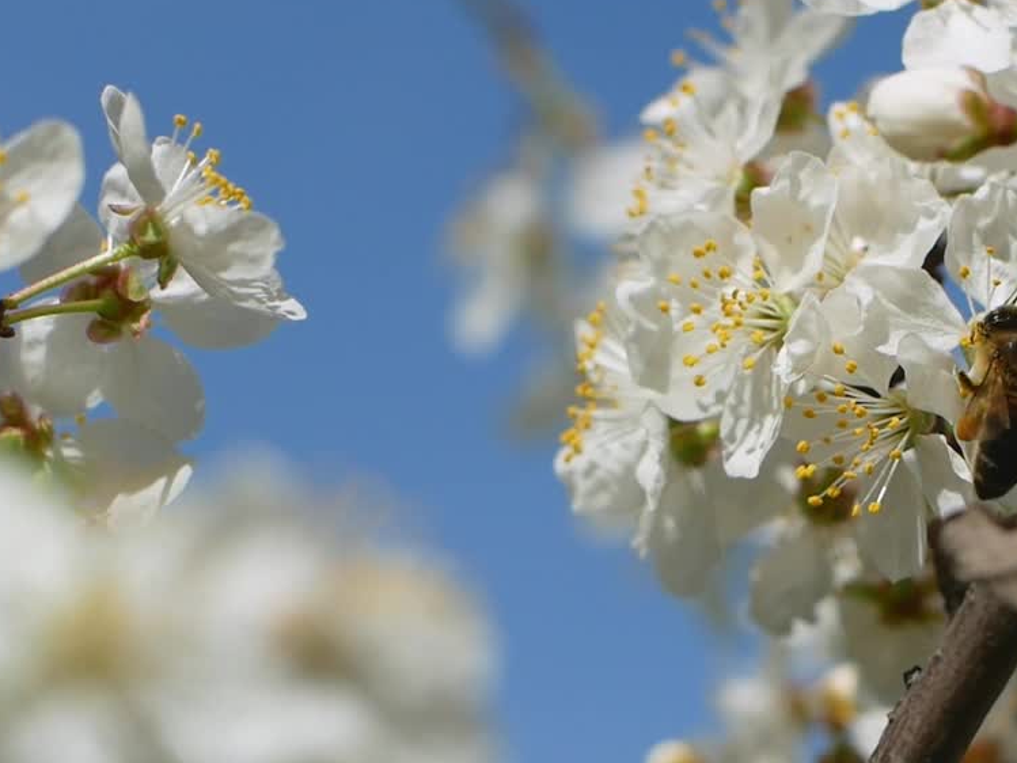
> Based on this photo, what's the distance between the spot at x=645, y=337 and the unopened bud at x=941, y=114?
Approx. 33mm.
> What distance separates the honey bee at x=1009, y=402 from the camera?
Approx. 165mm.
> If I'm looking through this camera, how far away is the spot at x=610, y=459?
Approx. 198mm.
